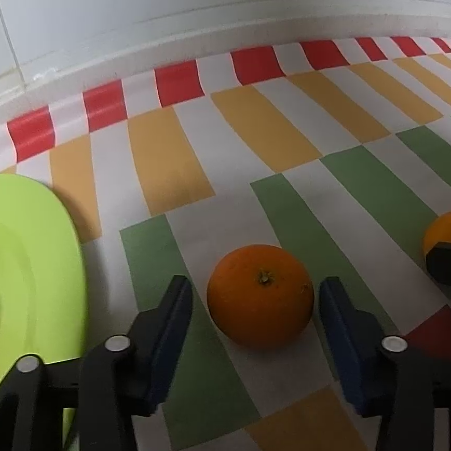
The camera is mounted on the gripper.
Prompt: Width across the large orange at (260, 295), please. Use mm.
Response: Probably around 40 millimetres.

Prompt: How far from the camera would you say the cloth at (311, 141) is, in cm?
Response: Estimated at 20.9 centimetres.

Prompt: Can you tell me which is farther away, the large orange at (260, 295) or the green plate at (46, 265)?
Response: The farther one is the green plate.

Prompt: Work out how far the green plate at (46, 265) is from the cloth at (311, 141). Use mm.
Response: Somewhere around 176 millimetres.

